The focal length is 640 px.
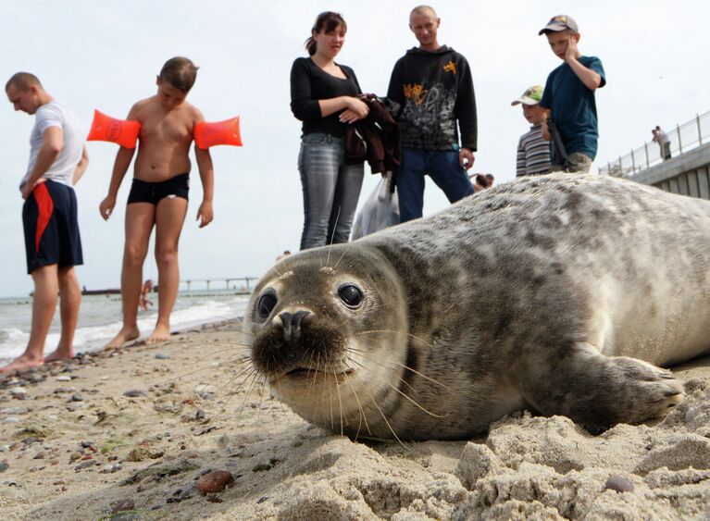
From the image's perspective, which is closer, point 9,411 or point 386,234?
point 386,234

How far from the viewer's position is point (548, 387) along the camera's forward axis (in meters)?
2.13

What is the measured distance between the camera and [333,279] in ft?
7.43

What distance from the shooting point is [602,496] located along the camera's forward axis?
1.28 metres

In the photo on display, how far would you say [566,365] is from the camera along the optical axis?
2139mm

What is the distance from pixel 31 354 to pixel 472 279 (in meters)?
4.61

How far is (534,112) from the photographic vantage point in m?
6.39

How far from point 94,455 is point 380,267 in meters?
1.51

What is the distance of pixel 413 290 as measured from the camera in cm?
241

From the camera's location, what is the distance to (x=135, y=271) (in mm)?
6152

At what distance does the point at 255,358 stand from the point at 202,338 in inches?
196

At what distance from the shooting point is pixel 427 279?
2.43 metres

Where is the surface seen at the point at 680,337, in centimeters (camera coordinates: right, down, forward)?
(140, 33, 276)

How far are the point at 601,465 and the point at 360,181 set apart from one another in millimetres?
3835

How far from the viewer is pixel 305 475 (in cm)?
185

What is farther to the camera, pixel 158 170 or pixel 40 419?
pixel 158 170

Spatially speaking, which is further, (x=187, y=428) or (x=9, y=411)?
(x=9, y=411)

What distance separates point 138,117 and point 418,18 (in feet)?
9.49

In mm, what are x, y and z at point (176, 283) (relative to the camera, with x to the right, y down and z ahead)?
(-1753, 227, 6297)

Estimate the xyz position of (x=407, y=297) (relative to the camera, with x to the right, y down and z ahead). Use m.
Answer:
(0.20, 0.14, 2.39)

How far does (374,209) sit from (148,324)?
9187 mm

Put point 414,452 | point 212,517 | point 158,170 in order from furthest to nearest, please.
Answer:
point 158,170 > point 414,452 > point 212,517

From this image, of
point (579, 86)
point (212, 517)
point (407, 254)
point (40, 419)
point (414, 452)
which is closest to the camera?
point (212, 517)
